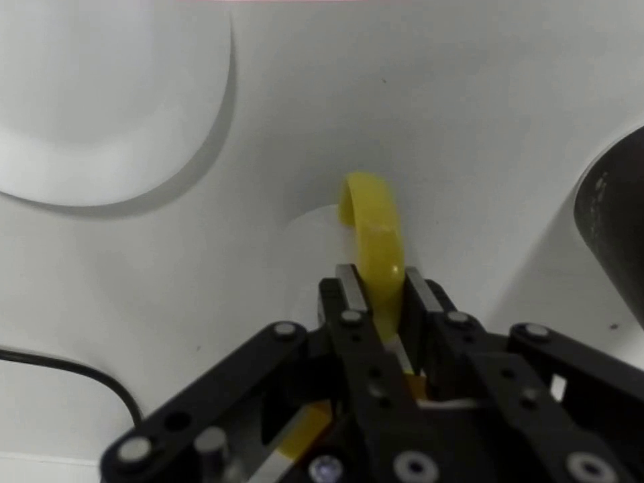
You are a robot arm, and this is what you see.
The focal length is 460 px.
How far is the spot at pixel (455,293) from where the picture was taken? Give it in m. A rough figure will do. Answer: ~0.30 m
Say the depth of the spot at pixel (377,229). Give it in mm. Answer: ~161 mm
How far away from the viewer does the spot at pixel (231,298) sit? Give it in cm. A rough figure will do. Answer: ~31 cm
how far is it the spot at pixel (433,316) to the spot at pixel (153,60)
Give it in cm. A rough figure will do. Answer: ~17 cm
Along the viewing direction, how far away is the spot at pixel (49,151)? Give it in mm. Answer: ~240 mm
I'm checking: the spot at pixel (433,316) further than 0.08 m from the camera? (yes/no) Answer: yes
